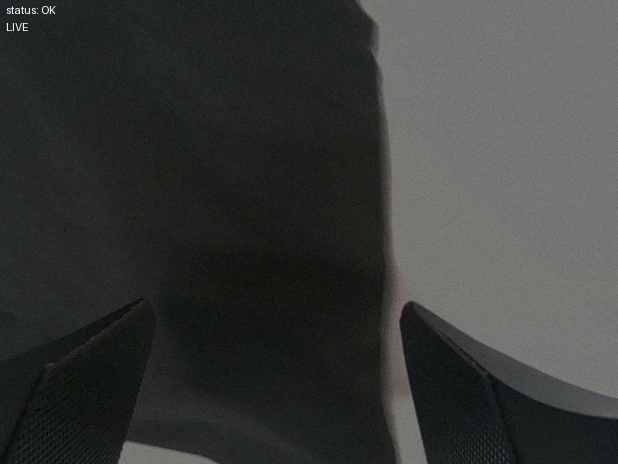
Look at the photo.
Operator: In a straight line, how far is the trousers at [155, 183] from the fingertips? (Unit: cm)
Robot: 8.7 cm
